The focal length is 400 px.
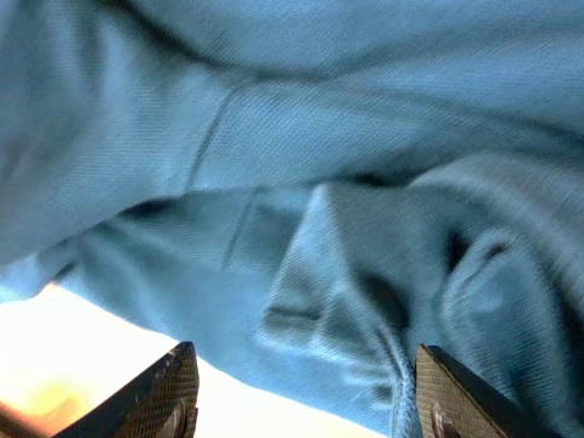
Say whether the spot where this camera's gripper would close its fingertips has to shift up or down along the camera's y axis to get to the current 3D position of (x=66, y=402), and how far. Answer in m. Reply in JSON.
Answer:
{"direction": "down", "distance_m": 0.118}

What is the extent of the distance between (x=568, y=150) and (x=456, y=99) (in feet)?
0.114

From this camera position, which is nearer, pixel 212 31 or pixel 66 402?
pixel 212 31

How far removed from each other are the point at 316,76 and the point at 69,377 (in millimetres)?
310

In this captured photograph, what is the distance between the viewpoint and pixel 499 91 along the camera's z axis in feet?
0.358

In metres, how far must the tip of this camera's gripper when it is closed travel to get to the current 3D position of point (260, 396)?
0.141

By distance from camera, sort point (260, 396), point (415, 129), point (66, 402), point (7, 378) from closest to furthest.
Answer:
point (415, 129)
point (260, 396)
point (66, 402)
point (7, 378)

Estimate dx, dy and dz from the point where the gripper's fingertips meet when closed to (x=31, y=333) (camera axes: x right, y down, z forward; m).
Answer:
(-0.206, 0.054, 0.219)

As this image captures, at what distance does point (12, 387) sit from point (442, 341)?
1.349ft

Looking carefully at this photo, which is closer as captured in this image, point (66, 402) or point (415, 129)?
point (415, 129)

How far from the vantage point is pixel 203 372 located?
23.2cm

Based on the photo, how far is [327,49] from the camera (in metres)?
0.129

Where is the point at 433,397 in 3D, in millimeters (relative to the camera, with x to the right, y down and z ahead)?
(30, 38, 81)

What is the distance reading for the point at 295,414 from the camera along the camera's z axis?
213 mm

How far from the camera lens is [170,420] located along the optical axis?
3.11 inches

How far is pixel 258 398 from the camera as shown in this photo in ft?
0.724

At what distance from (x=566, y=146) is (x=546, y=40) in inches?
1.18

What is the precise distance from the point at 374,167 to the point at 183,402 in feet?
0.295

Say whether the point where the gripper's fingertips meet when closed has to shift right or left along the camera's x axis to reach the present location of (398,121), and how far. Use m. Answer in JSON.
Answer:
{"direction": "right", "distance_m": 0.028}

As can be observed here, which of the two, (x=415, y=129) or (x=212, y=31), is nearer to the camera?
(x=415, y=129)

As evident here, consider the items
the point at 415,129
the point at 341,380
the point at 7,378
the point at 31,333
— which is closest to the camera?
the point at 415,129

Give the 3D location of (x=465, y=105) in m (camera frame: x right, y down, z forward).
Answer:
(0.052, -0.034, 0.116)

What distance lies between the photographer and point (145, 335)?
24.4cm

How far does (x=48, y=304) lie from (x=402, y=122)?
27.5 centimetres

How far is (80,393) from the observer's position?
31.9 centimetres

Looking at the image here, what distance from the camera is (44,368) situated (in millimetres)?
328

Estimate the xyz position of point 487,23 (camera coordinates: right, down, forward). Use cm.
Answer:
(5.5, -5.4, 10.6)
